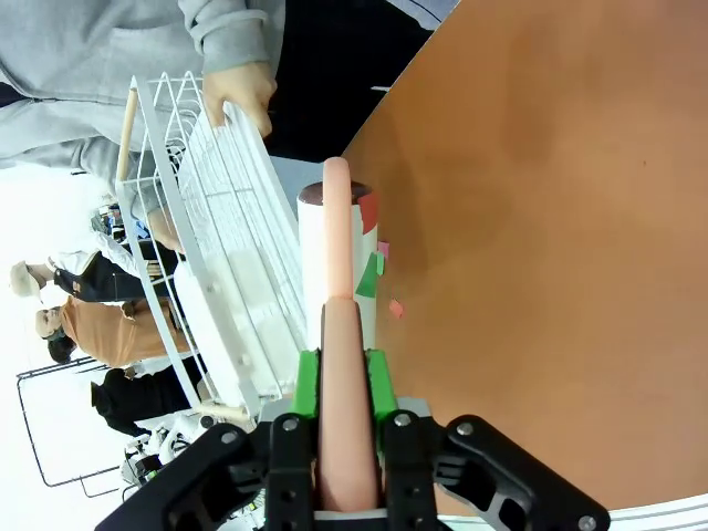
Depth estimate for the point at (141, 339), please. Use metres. approx. 2.038 m
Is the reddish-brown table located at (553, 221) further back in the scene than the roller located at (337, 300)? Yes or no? yes
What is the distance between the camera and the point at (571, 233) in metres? approx. 0.352 m
